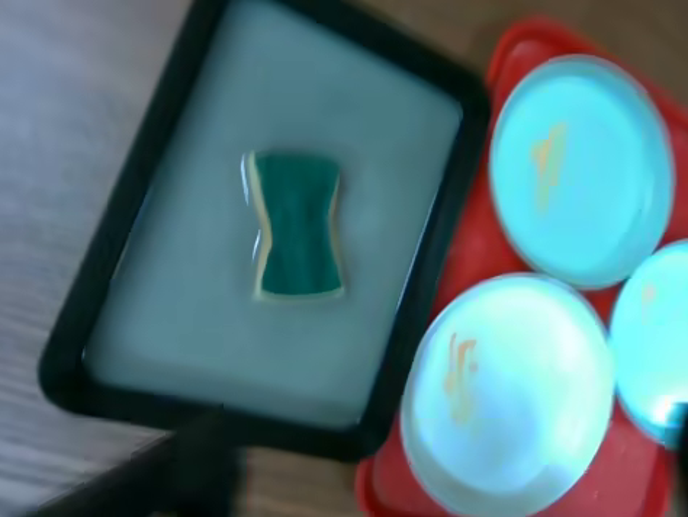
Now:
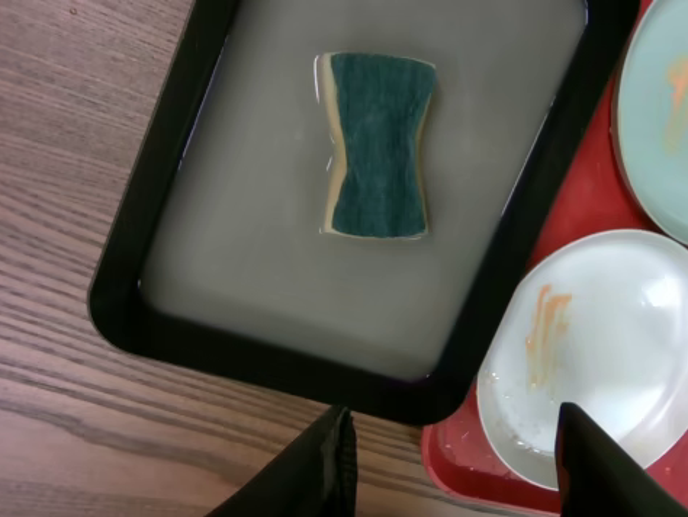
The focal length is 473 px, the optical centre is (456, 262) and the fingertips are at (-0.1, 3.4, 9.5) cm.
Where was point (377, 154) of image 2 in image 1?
[296, 229]
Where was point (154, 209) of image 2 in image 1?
[101, 289]
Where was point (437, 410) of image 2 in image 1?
[365, 447]
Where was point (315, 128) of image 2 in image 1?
[244, 213]
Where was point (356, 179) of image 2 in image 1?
[280, 250]
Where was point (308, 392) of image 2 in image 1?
[246, 442]
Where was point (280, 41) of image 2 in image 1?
[213, 146]
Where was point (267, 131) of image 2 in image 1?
[203, 218]
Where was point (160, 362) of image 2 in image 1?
[105, 422]
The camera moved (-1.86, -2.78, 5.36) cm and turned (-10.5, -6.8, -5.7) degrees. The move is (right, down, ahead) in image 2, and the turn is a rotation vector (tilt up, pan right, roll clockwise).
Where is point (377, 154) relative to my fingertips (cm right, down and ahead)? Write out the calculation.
In image 1: (296, 229)
Lens distortion: small
With the camera's turn undone = (296, 229) rotated by (10.5, 6.8, 5.7) degrees = (361, 129)
Parallax in y = 129 - 154 = -25 px
Pixels from centre = 129 - 262 = -133 px
Depth = (focal length × move down - pixels from centre × move ahead) / parallax = (473 × (-2.78) - (-133) × 5.36) / (-25) = (-1314.94 - (-712.88)) / (-25) = -602.06 / (-25) = 24.1 cm
Right of the camera = (x - centre x) × depth / focal length = (377 - 456) × 24.1 / 473 = -4.0 cm
Down from the camera = (y - centre y) × depth / focal length = (154 - 262) × 24.1 / 473 = -5.5 cm
Offset = (right, down, depth) - fingertips = (-4.0, -5.5, 24.1) - (-0.1, 3.4, 9.5) = (-3.9, -8.9, 14.6) cm
If I closed now, would that point be between the fingertips? no
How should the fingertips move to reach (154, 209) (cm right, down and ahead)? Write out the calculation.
In image 1: (101, 289)
Lens distortion: small
With the camera's turn undone = (101, 289) rotated by (10.5, 6.8, 5.7) degrees = (182, 173)
Parallax in y = 173 - 209 = -36 px
Pixels from centre = 173 - 262 = -89 px
Depth = (focal length × move down - pixels from centre × move ahead) / parallax = (473 × (-2.78) - (-89) × 5.36) / (-36) = (-1314.94 - (-477.04)) / (-36) = -837.9 / (-36) = 23.3 cm
Right of the camera ≈ -15.0 cm
Down from the camera ≈ -2.6 cm
Offset = (right, down, depth) - fingertips = (-15.0, -2.6, 23.3) - (-0.1, 3.4, 9.5) = (-14.9, -6.0, 13.8) cm
If I closed now, would that point be between the fingertips? no
